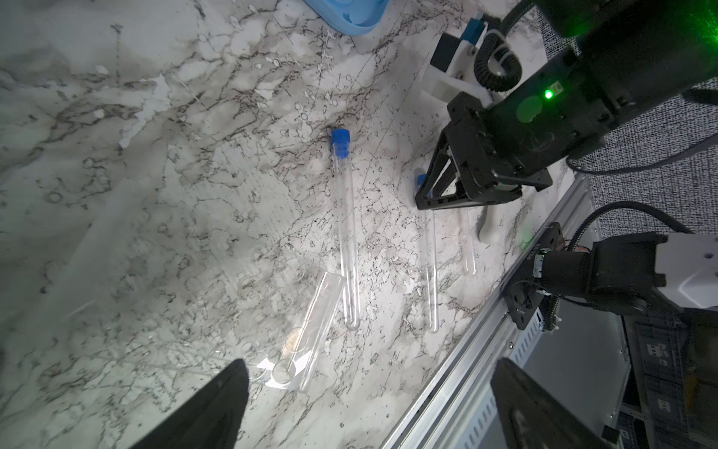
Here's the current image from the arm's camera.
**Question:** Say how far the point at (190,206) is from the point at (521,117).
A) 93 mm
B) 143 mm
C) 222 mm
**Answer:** C) 222 mm

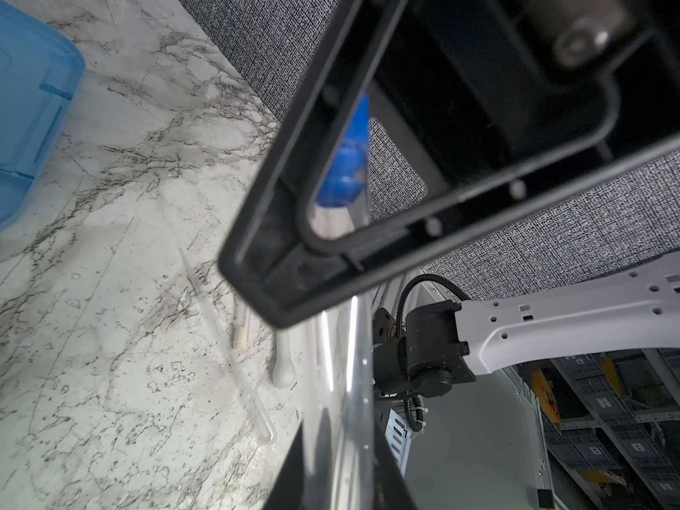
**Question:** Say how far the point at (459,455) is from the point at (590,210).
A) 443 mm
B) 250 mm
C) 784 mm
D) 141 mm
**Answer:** A) 443 mm

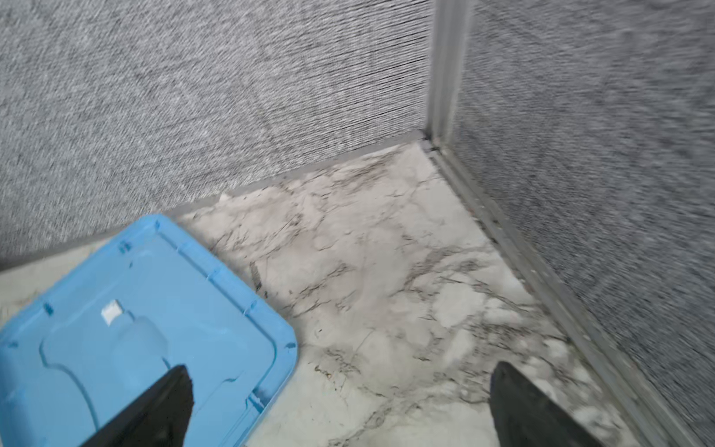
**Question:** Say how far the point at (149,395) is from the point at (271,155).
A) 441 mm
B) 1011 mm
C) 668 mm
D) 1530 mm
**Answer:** A) 441 mm

